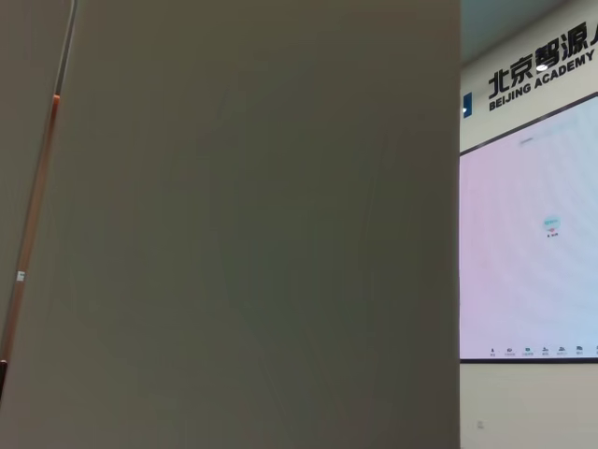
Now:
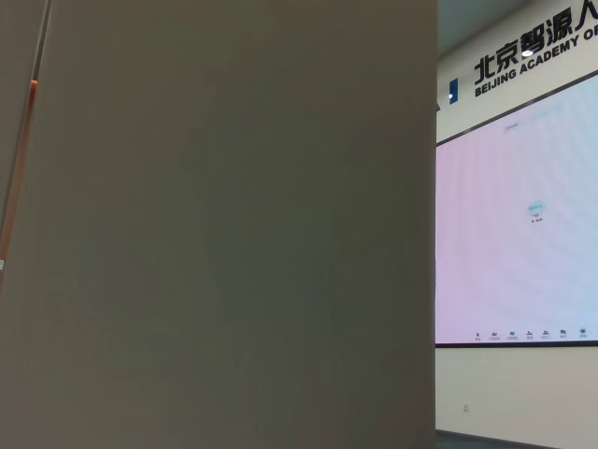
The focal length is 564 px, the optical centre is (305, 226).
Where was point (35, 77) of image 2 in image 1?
[58, 91]
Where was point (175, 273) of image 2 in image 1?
[195, 285]
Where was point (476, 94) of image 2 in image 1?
[491, 108]
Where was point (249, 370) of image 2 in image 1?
[270, 386]
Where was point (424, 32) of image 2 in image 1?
[446, 43]
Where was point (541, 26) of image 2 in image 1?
[556, 41]
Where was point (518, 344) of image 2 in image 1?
[534, 360]
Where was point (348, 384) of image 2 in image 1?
[370, 401]
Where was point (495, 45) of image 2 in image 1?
[510, 59]
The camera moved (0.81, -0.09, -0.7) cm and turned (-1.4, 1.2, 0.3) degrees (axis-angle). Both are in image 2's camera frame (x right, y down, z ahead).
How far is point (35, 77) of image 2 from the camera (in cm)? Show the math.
In image 1: (58, 91)
Lens distortion: small
With the camera's turn undone = (58, 91) rotated by (1.4, -1.2, -0.3) degrees = (41, 76)
Parallax in x = 41 - 35 = 6 px, too small to triangulate
Depth by eye: about 44.1 cm
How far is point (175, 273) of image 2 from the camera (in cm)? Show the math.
In image 1: (195, 285)
Lens distortion: small
With the camera's turn undone = (195, 285) rotated by (1.4, -1.2, -0.3) degrees = (183, 272)
Parallax in x = 183 - 175 = 8 px, too small to triangulate
Depth by eye: about 46.3 cm
